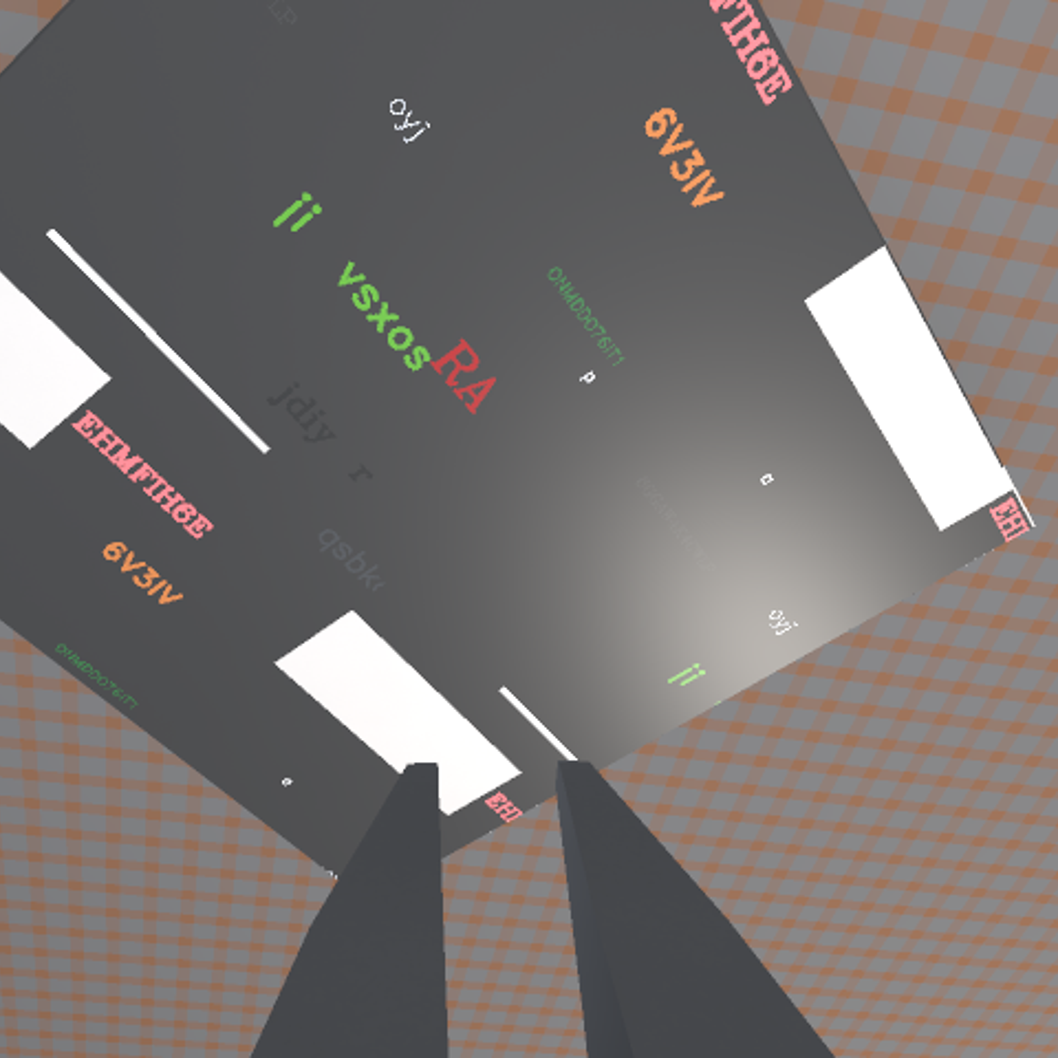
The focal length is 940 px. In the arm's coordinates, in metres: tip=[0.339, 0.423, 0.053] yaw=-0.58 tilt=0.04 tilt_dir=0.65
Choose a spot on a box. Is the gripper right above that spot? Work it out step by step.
Box: pixel (391, 386)
Spot straight below the gripper: (453, 412)
Gap right in the picture ≈ -0.014 m
Gap up in the picture ≈ 0.007 m
Picture right, in the arm's axes = (cos(yaw), sin(yaw)) = (cos(-0.58), sin(-0.58)) = (0.836, -0.548)
Picture up, in the arm's axes = (-sin(yaw), cos(yaw)) = (0.548, 0.836)
Move = gap right × picture right + gap up × picture up = -0.014 × (0.836, -0.548) + 0.007 × (0.548, 0.836) = (-0.008, 0.014) m
New position = tip + move = (0.339, 0.423) + (-0.008, 0.014) = (0.331, 0.437) m
Distance to move = √((-0.008)² + 0.014²) = 0.016 m
Lined up (within 0.02 m)? 0.016 < 0.02, so yes
